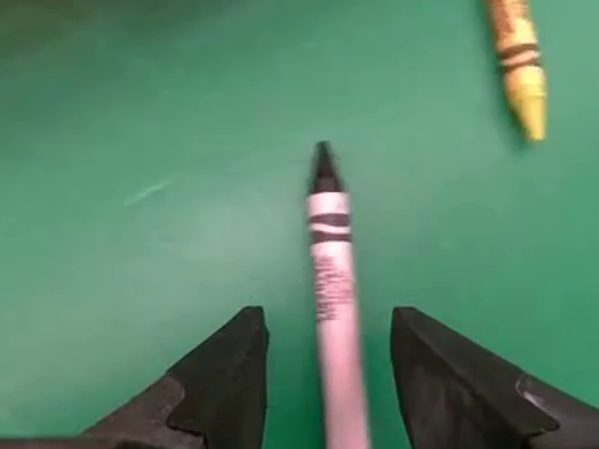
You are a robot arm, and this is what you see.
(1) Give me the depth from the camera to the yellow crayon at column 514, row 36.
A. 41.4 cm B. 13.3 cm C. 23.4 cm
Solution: B
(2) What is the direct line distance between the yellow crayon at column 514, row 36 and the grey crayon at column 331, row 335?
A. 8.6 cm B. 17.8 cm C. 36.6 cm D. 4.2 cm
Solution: A
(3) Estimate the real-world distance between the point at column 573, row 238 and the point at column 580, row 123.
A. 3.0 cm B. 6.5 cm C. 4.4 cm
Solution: A
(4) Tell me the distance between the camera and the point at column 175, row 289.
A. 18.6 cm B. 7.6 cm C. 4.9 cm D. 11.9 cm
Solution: D
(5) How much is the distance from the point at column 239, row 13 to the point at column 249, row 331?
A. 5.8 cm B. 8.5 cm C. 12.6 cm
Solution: B
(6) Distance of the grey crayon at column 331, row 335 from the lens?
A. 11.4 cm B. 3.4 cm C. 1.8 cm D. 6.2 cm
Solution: A
